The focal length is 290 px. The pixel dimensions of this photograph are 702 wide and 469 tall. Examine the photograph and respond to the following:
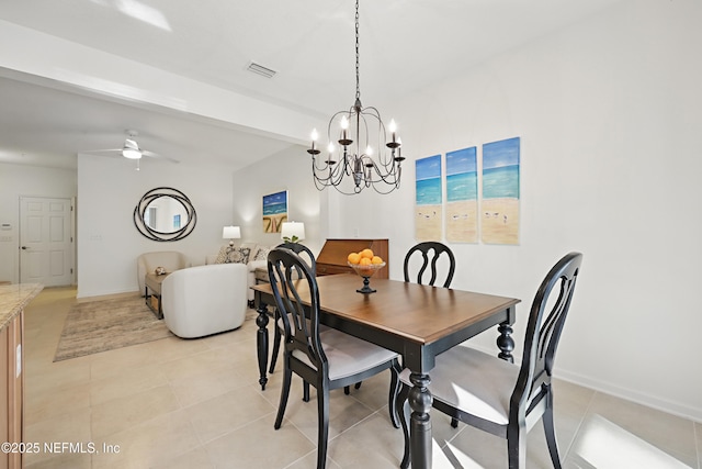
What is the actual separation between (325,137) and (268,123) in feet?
2.88

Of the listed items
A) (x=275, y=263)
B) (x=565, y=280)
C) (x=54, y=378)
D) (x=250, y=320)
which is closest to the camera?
(x=565, y=280)

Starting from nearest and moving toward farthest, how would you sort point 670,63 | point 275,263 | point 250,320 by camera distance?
point 275,263
point 670,63
point 250,320

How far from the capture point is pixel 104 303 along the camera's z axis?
477 cm

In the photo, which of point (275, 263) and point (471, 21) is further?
point (471, 21)

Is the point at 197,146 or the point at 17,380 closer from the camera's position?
the point at 17,380

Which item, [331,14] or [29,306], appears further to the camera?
[29,306]

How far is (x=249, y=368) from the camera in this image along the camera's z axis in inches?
97.3

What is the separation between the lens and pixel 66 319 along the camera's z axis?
394cm

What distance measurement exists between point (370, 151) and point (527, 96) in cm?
144

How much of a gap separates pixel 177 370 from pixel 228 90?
8.96 ft

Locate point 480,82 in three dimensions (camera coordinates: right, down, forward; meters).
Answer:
(1.17, -1.36, 2.63)

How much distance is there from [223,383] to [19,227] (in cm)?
709

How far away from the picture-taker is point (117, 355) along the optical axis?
2748mm

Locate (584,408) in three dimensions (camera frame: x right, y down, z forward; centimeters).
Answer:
(149, 111, 186)

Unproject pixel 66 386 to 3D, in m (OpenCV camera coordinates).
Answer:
(-2.14, 1.14, 2.20)

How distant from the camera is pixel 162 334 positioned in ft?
10.8

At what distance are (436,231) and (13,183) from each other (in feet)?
27.5

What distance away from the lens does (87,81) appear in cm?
233

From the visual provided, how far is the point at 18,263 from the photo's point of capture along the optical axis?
600 cm

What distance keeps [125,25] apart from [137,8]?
0.83 feet

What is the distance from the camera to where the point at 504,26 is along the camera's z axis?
2.18 metres

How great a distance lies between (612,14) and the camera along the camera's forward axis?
2.00 metres
